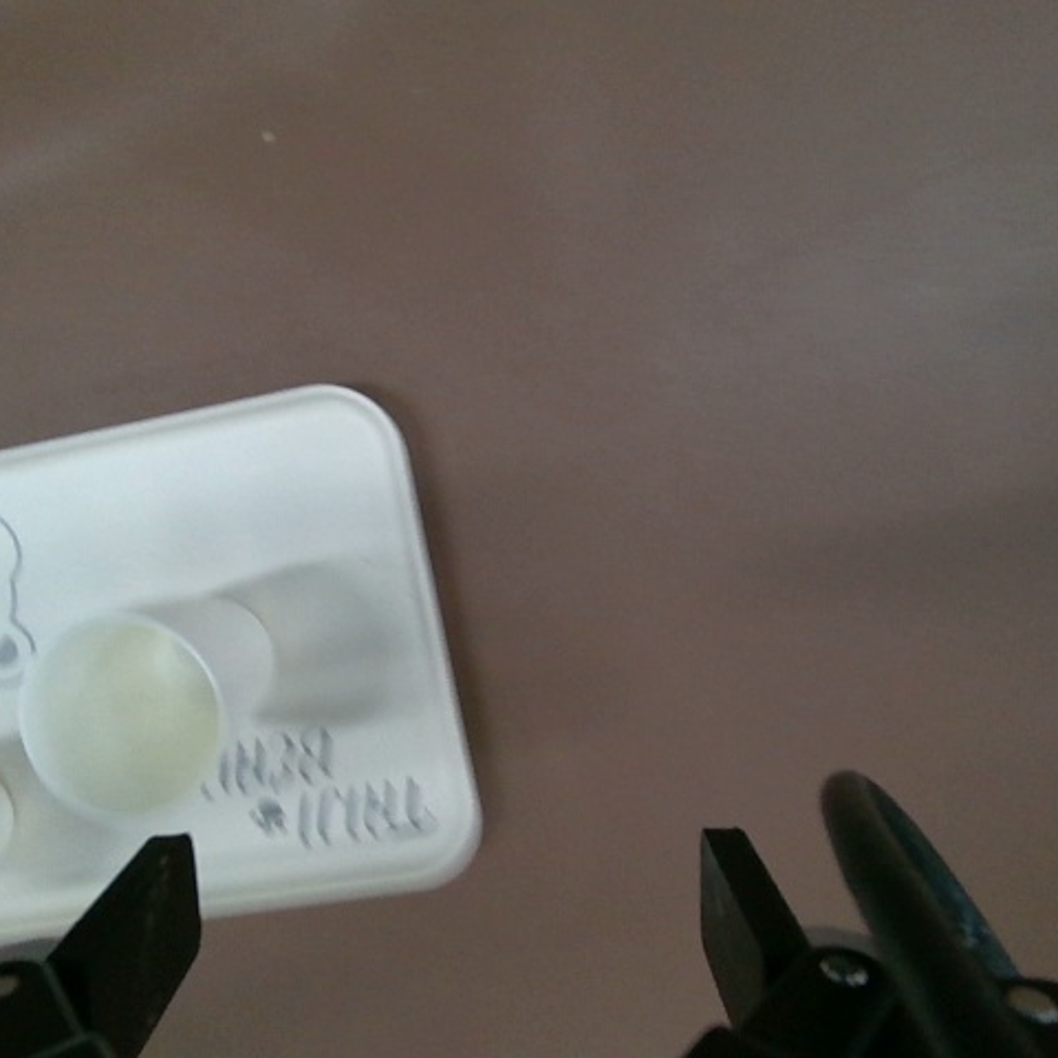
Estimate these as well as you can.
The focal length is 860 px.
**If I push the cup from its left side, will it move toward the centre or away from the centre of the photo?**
Toward the centre

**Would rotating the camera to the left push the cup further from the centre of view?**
No

